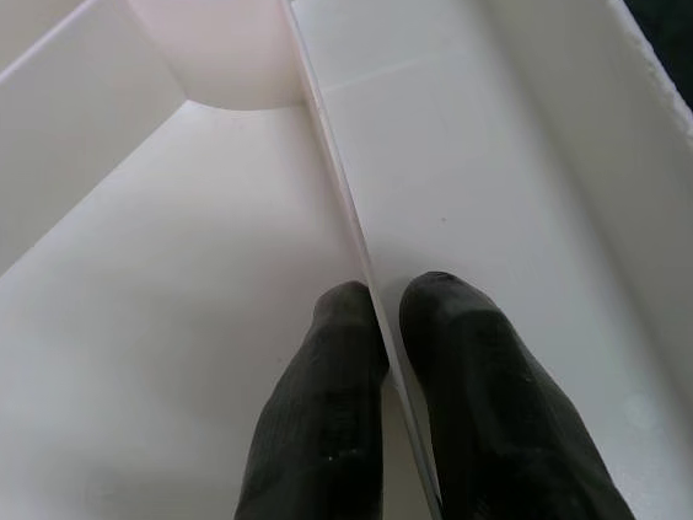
Which of pixel (44, 230) or pixel (607, 365) is the shorter distance from the camera?
From the camera's viewpoint, the closer of pixel (44, 230) and pixel (607, 365) is pixel (607, 365).

distance from camera to pixel (551, 306)?
The depth of pixel (551, 306) is 97 millimeters.

How far does pixel (150, 321) sit from pixel (44, 230)?
Pixel (44, 230) and pixel (150, 321) sit about 35 millimeters from each other.

Let me know whether pixel (637, 327) is farther from the camera than 50 millimeters.
yes

